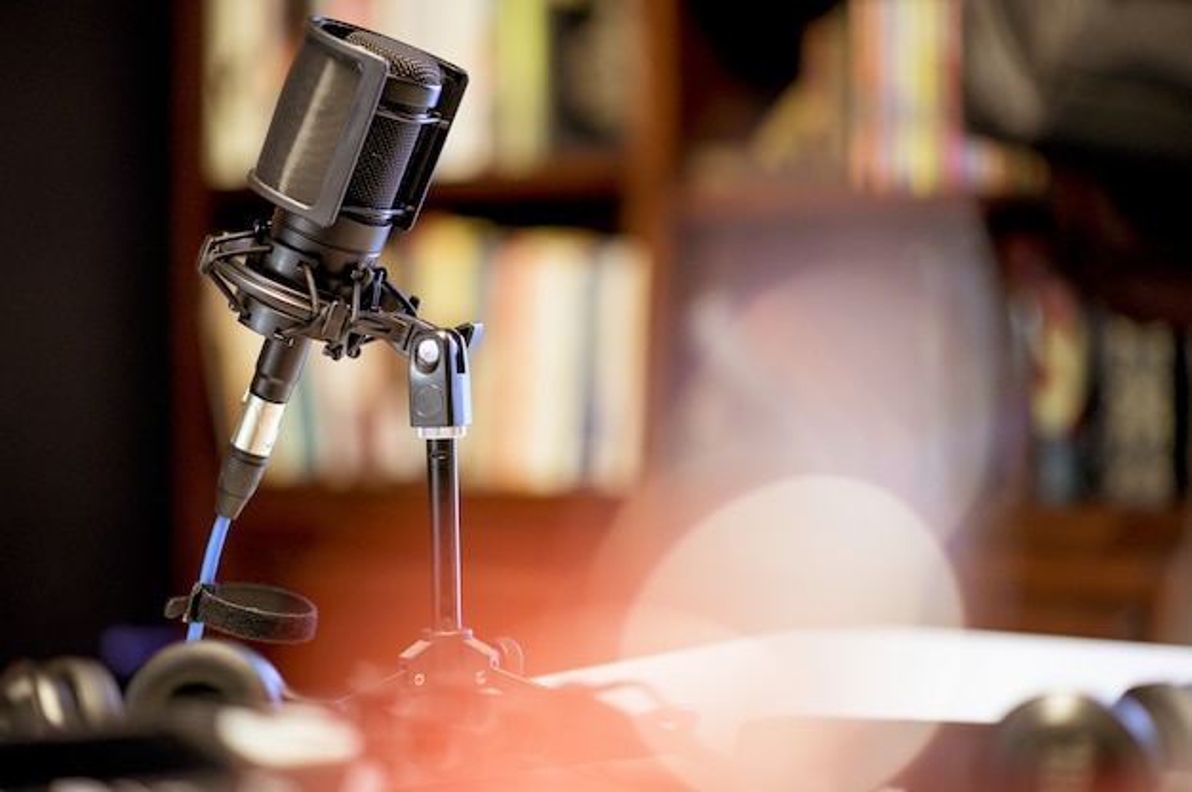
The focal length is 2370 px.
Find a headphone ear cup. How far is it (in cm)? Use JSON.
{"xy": [202, 678], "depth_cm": 138.8}
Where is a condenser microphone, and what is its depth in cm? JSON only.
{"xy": [326, 216], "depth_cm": 121.4}
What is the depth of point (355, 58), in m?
1.193
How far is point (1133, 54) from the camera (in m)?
1.354
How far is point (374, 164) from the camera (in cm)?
123.2
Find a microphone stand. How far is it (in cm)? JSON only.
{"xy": [446, 657], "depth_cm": 126.1}
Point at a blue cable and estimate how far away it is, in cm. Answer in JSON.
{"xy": [210, 568], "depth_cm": 126.7}
